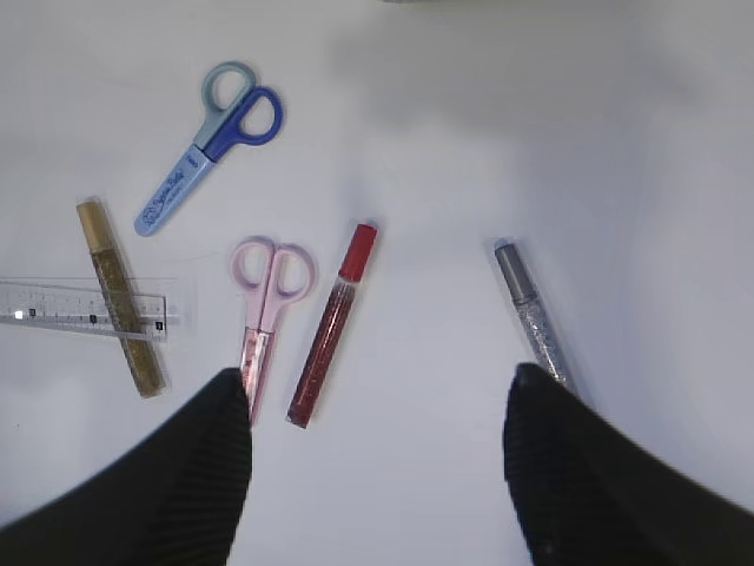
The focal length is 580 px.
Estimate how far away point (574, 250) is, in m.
0.319
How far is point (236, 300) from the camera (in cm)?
36.3
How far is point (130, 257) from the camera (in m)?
0.375
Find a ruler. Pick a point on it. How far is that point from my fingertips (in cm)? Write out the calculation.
Where the fingertips would meet: pixel (373, 381), depth ~ 12.1 cm
Ruler: pixel (53, 307), depth ~ 39.1 cm
Forward = object depth - fingertip depth = 39.1 - 12.1 = 27.0 cm
Right of the fingertips ~ -21.7 cm
Down from the fingertips ~ 0.6 cm
Straight-line distance = sqrt(forward**2 + right**2 + down**2) = sqrt(27.0**2 + (-21.7)**2 + 0.6**2) = 34.6 cm
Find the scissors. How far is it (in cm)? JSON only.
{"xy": [220, 130], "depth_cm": 34.7}
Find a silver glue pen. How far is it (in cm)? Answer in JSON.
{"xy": [524, 295], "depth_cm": 31.5}
